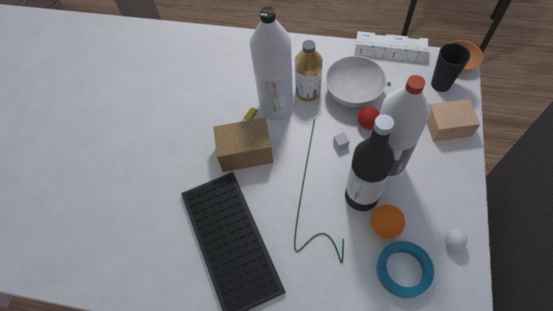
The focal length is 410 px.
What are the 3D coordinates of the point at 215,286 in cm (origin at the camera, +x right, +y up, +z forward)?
(-12.4, -26.8, 83.6)

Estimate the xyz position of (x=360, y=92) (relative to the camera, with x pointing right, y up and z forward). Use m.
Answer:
(0.218, 0.163, 1.065)

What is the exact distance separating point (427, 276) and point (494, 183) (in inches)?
38.22

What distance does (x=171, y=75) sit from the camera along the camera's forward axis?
1.136m

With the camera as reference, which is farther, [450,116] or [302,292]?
[450,116]

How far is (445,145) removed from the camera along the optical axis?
38.59 inches

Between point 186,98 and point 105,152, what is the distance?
24.6cm

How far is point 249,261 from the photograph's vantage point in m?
0.857

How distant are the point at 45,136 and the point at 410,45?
0.982 m

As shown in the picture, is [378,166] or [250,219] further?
[250,219]

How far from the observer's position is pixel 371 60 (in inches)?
41.21

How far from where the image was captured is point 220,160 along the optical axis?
929mm

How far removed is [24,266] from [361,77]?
3.003 ft

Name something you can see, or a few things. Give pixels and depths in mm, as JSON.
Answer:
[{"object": "cup", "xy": [447, 70], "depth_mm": 975}, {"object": "box", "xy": [243, 144], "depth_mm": 923}, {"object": "ball", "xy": [368, 117], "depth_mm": 970}, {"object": "bottle", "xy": [272, 66], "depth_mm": 866}]

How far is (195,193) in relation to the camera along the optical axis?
0.937 meters

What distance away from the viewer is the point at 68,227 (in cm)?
93.3

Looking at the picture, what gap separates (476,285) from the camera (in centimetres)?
82.2

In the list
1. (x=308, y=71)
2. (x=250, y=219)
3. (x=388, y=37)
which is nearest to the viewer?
(x=250, y=219)
